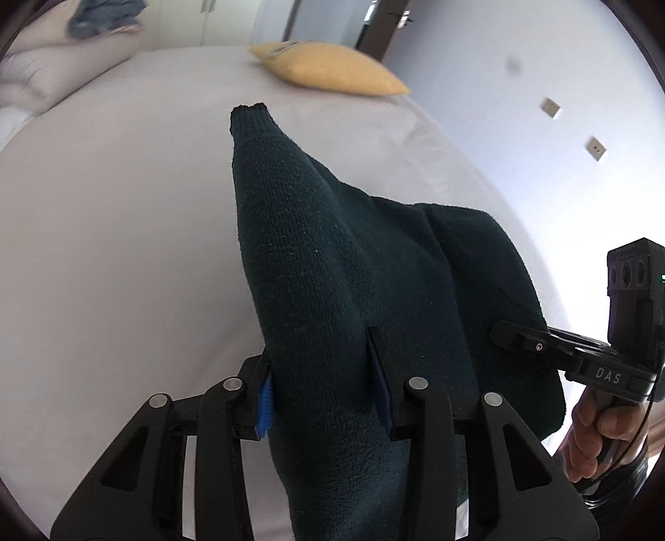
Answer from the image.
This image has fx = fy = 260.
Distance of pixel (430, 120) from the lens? 72.6 cm
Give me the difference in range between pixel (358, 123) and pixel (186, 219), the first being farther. 26.9 cm
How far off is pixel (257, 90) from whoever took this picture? 54.3 cm
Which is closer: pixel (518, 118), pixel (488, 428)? pixel (488, 428)
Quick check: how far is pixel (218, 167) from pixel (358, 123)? 37.3 cm
